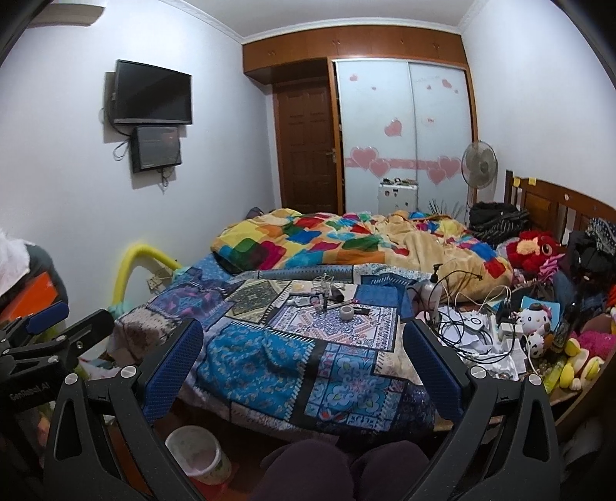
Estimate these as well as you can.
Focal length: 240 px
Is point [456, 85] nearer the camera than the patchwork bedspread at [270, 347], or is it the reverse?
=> The patchwork bedspread at [270, 347].
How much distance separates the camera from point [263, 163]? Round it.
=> 2.8 m.
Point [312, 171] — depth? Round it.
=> 3.0 m.
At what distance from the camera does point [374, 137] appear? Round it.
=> 2.1 m.
